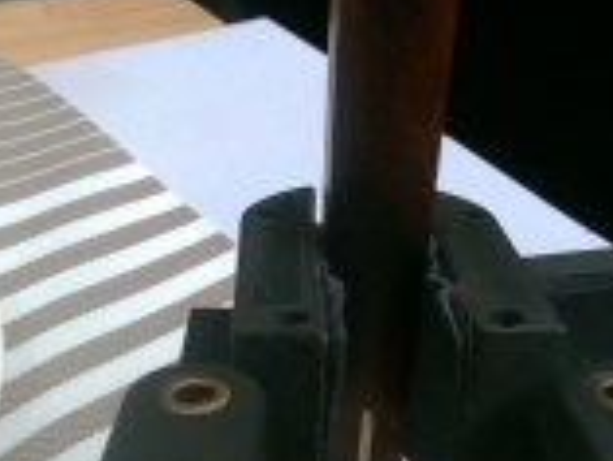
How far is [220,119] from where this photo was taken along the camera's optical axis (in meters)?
0.450

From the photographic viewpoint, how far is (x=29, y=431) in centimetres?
26.4

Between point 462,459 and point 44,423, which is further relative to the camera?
point 44,423

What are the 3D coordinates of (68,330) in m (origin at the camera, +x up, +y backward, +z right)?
(-0.036, -0.302, -0.086)

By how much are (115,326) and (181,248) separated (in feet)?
0.191

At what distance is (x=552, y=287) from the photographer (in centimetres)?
16.6

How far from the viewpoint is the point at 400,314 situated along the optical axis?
90 mm

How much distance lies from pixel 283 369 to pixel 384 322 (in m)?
0.018

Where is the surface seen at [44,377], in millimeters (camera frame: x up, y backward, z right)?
(-49, -283, -88)

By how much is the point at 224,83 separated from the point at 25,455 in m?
0.274

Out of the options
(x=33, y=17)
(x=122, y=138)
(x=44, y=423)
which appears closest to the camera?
(x=44, y=423)

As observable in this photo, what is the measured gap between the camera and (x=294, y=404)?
7.6cm

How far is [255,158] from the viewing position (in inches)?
17.00

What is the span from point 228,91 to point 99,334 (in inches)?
8.20

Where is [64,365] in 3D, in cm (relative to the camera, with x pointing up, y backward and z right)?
(-4.6, -28.9, -8.3)

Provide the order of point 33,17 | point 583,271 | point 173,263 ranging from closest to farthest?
point 583,271
point 173,263
point 33,17

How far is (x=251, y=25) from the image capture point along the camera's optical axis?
55.2 cm

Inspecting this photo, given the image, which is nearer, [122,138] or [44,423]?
[44,423]

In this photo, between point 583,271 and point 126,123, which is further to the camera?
point 126,123

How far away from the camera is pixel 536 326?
0.075 meters

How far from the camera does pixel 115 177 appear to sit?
381 mm
